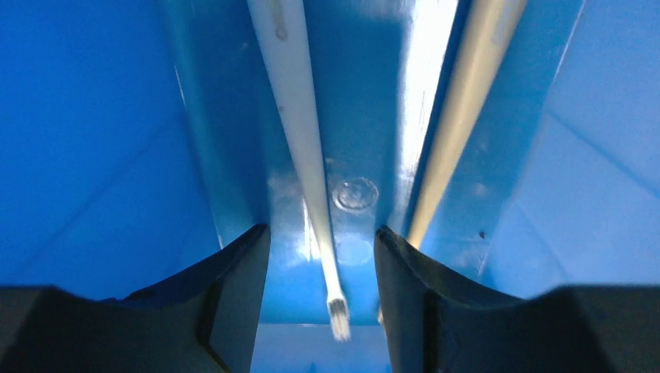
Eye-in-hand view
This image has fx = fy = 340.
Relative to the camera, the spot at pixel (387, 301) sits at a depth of 11.5 centimeters.
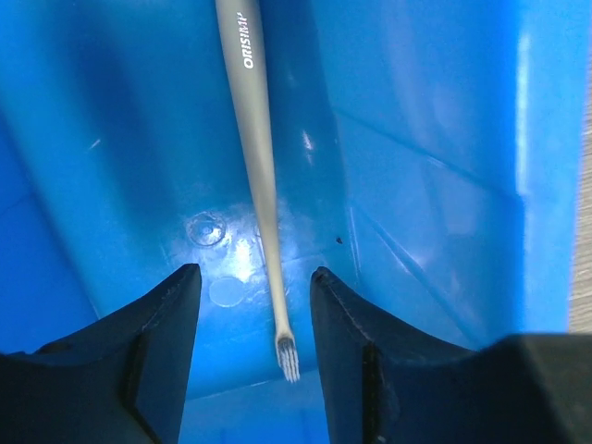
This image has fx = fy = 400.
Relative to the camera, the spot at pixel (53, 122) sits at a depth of 14.7 centimeters.
